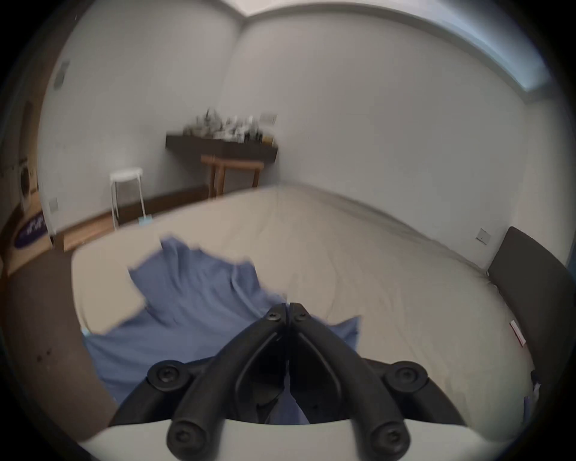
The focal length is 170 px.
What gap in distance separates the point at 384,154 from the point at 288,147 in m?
0.82

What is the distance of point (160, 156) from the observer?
1.26m

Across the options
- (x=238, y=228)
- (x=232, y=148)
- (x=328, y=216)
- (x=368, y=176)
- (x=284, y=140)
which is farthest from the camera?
(x=284, y=140)

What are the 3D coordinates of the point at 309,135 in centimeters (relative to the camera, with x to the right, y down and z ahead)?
(17.6, -81.4, 129.4)

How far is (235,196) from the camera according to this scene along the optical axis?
2.564ft

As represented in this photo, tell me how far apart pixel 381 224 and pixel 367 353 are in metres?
0.96

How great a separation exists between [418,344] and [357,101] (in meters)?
1.50

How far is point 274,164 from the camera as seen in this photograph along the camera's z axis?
1541 mm

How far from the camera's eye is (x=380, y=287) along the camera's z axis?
0.46 meters

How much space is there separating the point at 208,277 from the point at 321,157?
1.30m

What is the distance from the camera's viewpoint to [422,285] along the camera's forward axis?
20.33 inches

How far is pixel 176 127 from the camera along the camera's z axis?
124.2cm

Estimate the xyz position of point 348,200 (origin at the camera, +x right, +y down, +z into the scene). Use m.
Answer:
(0.491, -0.254, 1.318)

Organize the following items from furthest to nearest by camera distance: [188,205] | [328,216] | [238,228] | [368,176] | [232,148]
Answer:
1. [188,205]
2. [368,176]
3. [232,148]
4. [328,216]
5. [238,228]

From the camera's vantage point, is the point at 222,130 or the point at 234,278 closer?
the point at 234,278

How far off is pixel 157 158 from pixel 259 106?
113.7 cm

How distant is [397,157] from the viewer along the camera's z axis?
1023 mm

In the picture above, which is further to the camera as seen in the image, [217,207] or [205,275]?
[217,207]

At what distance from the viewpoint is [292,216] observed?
74.7 centimetres

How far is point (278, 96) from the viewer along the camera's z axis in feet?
4.18

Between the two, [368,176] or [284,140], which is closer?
[368,176]

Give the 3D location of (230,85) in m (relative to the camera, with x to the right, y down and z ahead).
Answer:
(-0.663, -1.682, 1.417)

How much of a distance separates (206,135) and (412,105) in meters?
1.59
